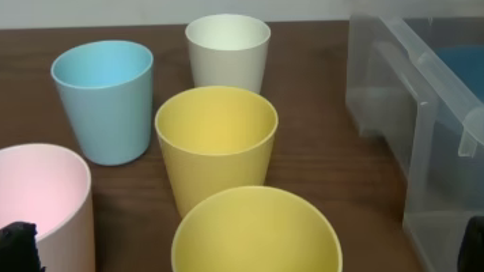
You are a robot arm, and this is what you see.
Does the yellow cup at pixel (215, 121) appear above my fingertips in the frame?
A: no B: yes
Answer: B
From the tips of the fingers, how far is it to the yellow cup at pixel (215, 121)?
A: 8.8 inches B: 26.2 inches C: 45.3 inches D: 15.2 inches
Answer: A
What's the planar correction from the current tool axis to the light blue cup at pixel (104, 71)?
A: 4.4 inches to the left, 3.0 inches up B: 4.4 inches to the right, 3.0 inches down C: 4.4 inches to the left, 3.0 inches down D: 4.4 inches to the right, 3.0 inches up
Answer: C
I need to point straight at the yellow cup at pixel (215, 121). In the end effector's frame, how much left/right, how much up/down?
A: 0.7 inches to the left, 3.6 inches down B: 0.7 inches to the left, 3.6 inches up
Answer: A
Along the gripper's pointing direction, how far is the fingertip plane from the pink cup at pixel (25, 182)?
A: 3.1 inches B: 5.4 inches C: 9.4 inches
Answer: B
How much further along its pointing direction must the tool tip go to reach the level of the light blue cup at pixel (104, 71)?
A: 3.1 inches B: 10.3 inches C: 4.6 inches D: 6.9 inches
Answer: B
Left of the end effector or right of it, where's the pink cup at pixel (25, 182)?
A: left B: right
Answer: A
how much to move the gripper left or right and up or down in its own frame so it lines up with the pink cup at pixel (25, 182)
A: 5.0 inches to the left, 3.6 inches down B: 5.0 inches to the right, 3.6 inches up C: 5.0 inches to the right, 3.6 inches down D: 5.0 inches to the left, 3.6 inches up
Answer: A
